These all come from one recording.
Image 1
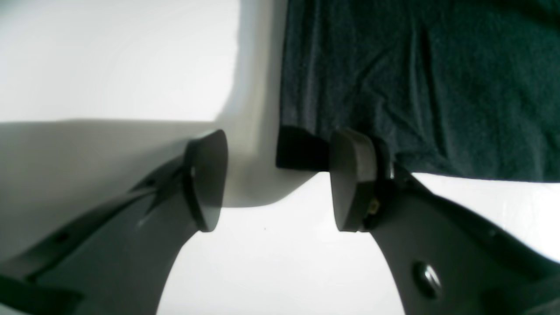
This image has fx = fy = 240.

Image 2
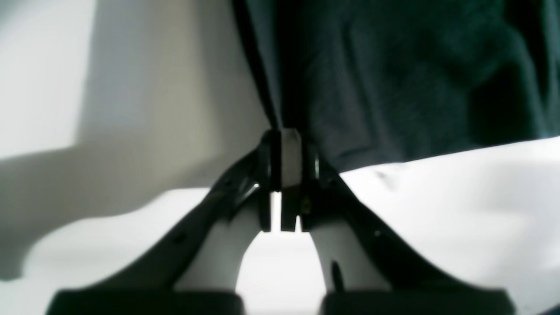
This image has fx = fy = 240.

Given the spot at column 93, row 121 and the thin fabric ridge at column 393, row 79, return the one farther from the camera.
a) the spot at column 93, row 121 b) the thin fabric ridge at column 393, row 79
a) the spot at column 93, row 121
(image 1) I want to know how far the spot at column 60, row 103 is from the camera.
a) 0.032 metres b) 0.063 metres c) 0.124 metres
c) 0.124 metres
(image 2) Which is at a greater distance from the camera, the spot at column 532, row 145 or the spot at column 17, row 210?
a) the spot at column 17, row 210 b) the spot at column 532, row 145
a) the spot at column 17, row 210
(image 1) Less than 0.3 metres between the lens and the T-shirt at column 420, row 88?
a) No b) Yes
b) Yes
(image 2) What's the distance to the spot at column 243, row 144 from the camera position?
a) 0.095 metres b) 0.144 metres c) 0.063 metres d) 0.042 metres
b) 0.144 metres
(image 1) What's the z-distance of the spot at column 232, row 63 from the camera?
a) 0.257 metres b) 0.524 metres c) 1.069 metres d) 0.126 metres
d) 0.126 metres
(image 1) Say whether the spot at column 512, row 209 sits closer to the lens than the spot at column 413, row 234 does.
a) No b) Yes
a) No
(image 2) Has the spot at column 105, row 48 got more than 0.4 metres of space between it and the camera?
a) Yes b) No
b) No
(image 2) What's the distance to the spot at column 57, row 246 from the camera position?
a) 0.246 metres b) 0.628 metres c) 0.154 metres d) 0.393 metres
c) 0.154 metres
